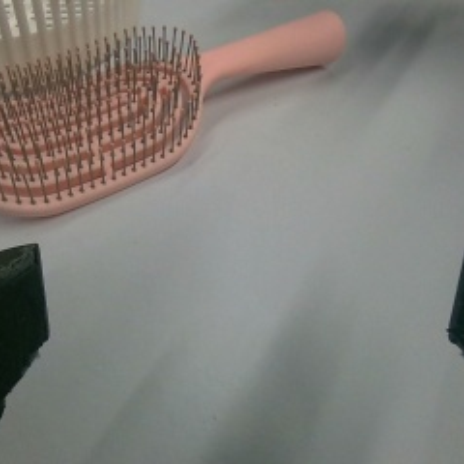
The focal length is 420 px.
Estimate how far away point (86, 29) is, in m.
0.207
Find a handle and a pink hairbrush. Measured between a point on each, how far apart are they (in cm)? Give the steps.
Handle: at (302, 43), depth ≈ 23.4 cm
Pink hairbrush: at (47, 132), depth ≈ 17.9 cm
Gap across the image ≈ 13.6 cm
Depth gap = 23.4 − 17.9 = 5.5 cm
Straight-line distance = √(gap across the image² + depth gap²) = √(13.6² + 5.5²) = 14.7 cm
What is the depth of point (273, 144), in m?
0.215
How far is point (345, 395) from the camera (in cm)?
14.1
